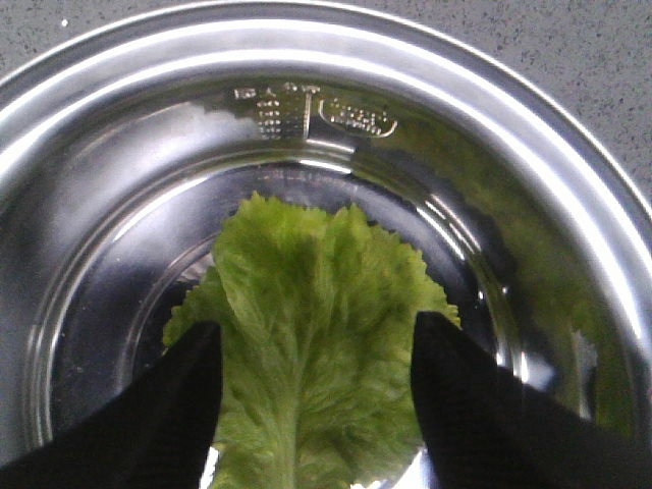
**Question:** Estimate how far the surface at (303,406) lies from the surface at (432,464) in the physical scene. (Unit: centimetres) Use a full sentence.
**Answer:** The surface at (432,464) and the surface at (303,406) are 5.5 centimetres apart.

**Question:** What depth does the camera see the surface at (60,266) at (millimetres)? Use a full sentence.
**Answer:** Seen from the camera, the surface at (60,266) lies at a depth of 184 millimetres.

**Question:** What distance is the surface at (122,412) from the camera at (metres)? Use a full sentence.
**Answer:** In this image, the depth of the surface at (122,412) is roughly 0.078 metres.

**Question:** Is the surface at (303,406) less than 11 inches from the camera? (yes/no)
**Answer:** yes

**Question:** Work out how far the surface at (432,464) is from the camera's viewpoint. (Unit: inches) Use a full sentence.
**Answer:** Measured from the camera, the surface at (432,464) is 4.2 inches away.

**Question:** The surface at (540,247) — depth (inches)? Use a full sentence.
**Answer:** From the viewpoint of this photo, the surface at (540,247) is 6.2 inches away.

